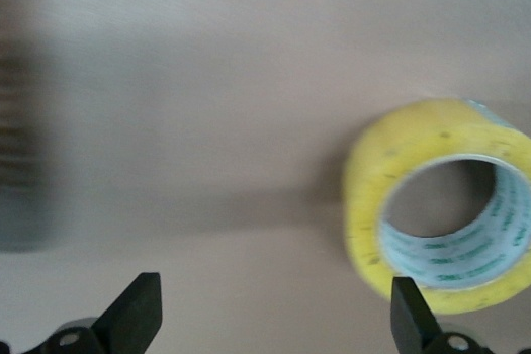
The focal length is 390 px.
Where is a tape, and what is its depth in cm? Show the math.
Location: (472, 268)
Opposite edges: (458, 100), (458, 313)
Span in the image = 313 - 100 = 213 px
Real span: about 11.7 cm
Depth = focal length * real span / span in the image = 390 * 11.7 / 213 = 21.4 cm
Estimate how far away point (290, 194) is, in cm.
24.6
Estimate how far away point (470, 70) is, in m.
0.213
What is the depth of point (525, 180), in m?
0.188
